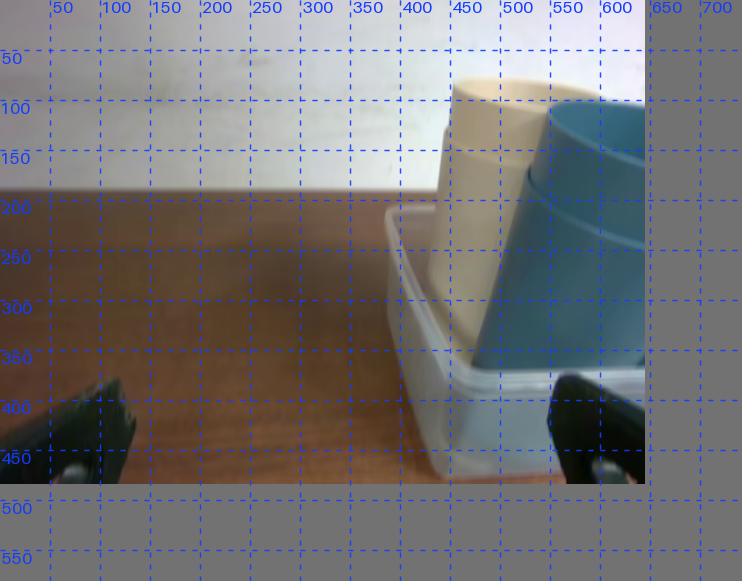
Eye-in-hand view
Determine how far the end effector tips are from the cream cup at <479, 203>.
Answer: Distance from the fingertips to the cream cup at <479, 203>: 192 mm.
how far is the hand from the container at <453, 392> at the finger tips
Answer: Measured from the fingertips, the container at <453, 392> is 140 mm away.
